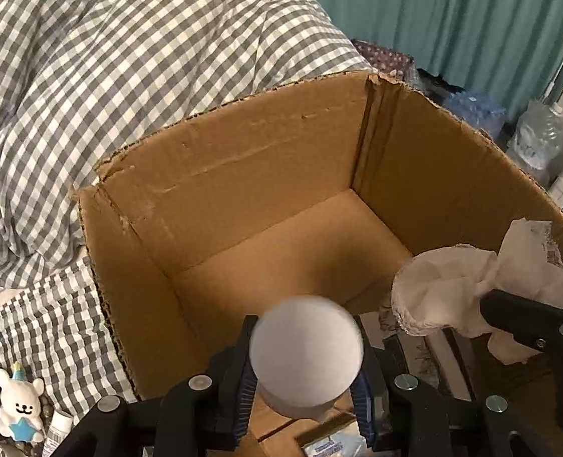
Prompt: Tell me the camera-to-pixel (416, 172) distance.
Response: Approximately 0.227 m

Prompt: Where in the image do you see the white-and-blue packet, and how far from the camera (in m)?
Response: (337, 454), 0.165 m

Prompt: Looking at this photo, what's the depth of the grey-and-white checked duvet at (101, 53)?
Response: Approximately 0.214 m

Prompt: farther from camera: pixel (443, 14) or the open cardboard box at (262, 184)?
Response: Pixel (443, 14)

